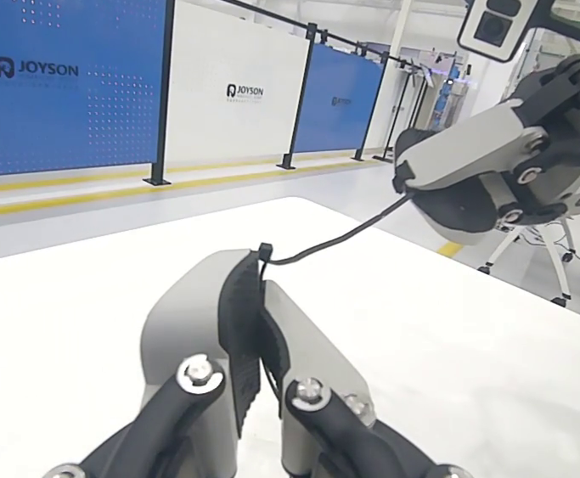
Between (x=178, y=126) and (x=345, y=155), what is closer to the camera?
(x=178, y=126)

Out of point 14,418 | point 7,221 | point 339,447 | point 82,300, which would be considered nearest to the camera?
point 339,447

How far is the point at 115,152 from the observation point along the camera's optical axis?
7.311 ft

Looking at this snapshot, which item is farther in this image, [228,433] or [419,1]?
[419,1]

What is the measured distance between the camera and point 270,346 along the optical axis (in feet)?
0.344

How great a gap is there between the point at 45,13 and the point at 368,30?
162.83 inches

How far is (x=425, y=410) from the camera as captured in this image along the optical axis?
0.340 metres

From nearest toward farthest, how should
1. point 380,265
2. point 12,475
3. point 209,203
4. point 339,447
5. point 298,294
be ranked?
point 339,447 < point 12,475 < point 298,294 < point 380,265 < point 209,203

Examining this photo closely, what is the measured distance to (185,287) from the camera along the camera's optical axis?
0.101m

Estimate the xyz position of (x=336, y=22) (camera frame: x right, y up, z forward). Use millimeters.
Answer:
(547, 2582, 5154)

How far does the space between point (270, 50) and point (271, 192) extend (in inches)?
40.78

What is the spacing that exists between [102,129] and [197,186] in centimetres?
74.9

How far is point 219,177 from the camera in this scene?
3.025 metres

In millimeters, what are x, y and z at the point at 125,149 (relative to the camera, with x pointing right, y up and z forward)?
(-930, 510, 2275)

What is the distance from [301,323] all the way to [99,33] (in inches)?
90.98

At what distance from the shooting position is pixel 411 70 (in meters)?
4.559

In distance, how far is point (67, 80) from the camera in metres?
1.905

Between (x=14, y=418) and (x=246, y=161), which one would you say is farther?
(x=246, y=161)

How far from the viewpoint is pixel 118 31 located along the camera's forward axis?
2.042m

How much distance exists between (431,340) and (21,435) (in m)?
0.386

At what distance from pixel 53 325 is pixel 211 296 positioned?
12.26 inches

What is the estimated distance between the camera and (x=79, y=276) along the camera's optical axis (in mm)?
413

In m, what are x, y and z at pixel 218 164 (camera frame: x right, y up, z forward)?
(-0.553, 0.582, 3.207)
